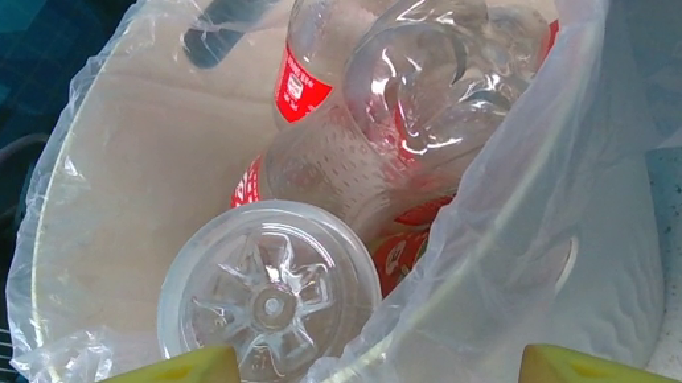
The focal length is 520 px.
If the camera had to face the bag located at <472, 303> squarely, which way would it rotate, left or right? right
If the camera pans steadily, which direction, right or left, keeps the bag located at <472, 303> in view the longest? right
